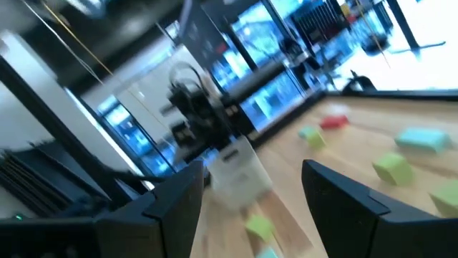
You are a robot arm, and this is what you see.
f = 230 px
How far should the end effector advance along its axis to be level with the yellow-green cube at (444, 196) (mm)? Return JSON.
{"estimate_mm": 102}
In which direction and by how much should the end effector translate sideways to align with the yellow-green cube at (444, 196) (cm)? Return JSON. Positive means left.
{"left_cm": -20.6}
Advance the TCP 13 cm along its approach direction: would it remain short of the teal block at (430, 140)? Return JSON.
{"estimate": true}
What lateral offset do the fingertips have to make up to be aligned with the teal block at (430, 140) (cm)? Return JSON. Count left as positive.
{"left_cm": -27.2}
